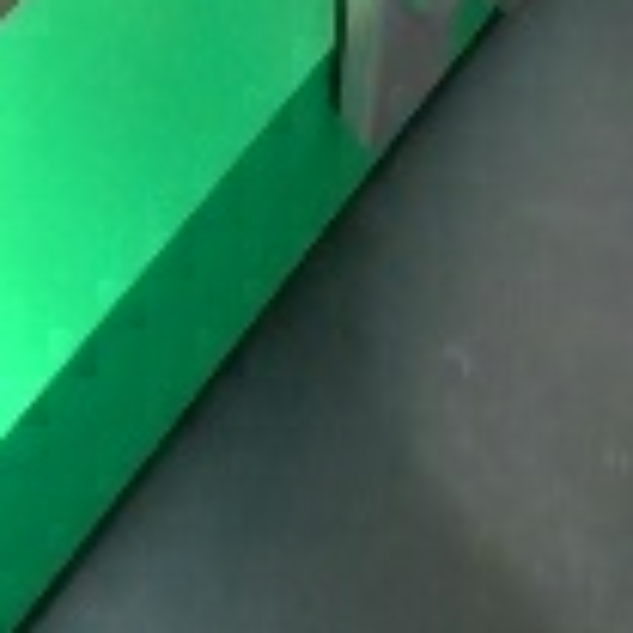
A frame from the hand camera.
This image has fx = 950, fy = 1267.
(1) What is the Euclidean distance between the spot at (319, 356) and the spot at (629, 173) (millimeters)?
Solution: 63 mm
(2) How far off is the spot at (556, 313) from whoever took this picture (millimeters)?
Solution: 164 mm
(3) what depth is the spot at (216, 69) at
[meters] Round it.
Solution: 0.13 m
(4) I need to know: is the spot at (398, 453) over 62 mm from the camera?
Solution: Yes
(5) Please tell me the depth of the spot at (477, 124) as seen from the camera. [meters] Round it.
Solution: 0.18 m
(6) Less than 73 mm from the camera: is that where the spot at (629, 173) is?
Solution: No
